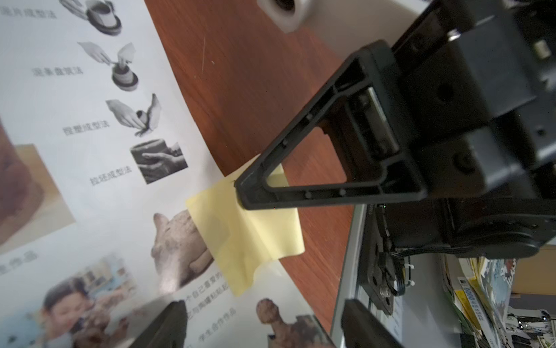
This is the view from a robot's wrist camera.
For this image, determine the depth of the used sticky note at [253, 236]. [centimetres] approximately 12.9 centimetres
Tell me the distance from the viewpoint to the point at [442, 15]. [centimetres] approximately 9.7 centimetres
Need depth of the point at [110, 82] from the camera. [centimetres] approximately 8.8 centimetres
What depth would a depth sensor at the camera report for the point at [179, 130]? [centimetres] approximately 10.7 centimetres
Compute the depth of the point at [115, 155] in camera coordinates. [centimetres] approximately 8.5 centimetres
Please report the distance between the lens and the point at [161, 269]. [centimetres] approximately 8.9 centimetres
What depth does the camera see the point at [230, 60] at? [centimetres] approximately 14.4 centimetres
